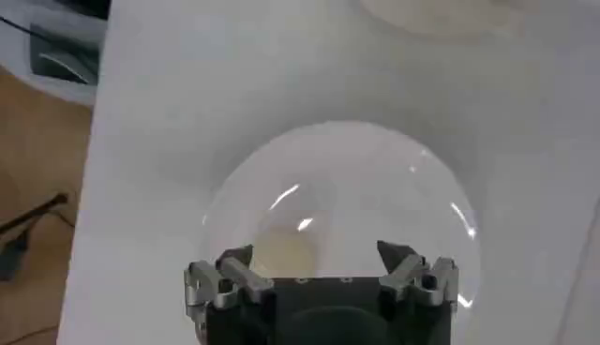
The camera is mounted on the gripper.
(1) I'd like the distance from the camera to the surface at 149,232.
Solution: about 33.1 centimetres
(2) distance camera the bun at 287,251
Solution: about 33.9 centimetres
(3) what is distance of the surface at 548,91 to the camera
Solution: about 34.8 centimetres
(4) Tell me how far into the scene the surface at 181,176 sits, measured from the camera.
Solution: about 32.9 centimetres
